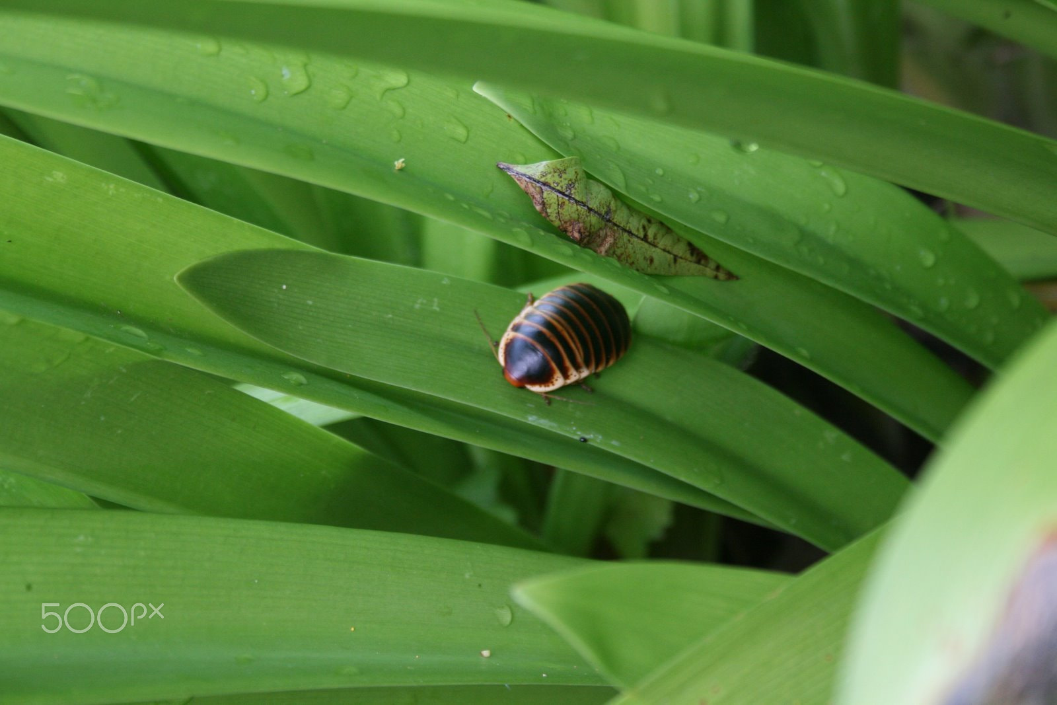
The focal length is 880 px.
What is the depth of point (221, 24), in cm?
10.0
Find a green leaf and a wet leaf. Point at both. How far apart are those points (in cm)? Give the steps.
Green leaf: pixel (618, 409), depth ≈ 18.5 cm
Wet leaf: pixel (608, 220), depth ≈ 18.7 cm
Difference across the image ≈ 4.0 cm
Depth difference = 18.7 - 18.5 = 0.2 cm
Total distance = √(difference across the image² + depth difference²) = √(4.0² + 0.2²) = 4.0 cm
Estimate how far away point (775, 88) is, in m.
0.125
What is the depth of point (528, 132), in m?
0.184
